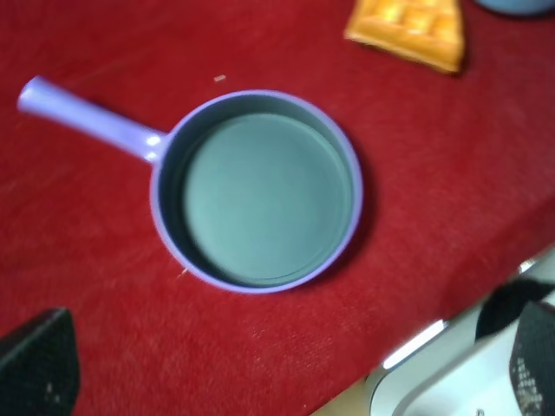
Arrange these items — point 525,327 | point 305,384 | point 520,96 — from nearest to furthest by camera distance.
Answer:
1. point 525,327
2. point 305,384
3. point 520,96

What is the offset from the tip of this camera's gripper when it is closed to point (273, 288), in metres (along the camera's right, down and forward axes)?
(-0.009, 0.021, 0.228)

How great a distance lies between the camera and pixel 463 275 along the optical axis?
38.4 centimetres

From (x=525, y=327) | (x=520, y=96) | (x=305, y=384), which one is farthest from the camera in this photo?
(x=520, y=96)

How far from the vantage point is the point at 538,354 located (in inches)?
4.22

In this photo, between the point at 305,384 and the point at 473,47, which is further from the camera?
the point at 473,47

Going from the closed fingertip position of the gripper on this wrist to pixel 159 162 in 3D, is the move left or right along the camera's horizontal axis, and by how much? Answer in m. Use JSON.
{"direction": "left", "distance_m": 0.088}

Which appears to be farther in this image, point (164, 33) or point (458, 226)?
point (164, 33)

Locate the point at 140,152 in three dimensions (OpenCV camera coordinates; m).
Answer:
(-0.099, -0.041, 0.369)

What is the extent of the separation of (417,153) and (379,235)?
2.71 inches

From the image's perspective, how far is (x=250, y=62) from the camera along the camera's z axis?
41.4 centimetres

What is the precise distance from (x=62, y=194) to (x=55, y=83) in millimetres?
90

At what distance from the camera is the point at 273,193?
394mm

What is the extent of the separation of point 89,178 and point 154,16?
13.9 cm

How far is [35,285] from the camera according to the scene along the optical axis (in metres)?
0.40

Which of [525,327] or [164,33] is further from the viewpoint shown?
[164,33]

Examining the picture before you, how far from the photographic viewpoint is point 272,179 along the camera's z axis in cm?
39.6

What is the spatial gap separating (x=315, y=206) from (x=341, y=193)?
0.02m

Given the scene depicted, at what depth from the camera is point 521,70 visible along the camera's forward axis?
40.5 centimetres

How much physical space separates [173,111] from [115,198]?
8.1 cm

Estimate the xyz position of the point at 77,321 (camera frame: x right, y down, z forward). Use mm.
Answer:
(-43, 23, 112)

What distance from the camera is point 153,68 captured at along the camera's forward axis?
0.42 meters

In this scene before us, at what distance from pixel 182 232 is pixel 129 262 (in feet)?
0.15

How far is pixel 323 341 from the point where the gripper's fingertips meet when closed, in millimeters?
266

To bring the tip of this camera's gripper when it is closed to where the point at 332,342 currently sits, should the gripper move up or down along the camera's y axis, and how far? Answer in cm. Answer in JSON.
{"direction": "down", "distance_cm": 6.5}

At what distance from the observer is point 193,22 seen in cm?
42.1

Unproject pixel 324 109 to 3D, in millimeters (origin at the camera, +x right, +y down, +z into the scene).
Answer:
(33, -79, 407)
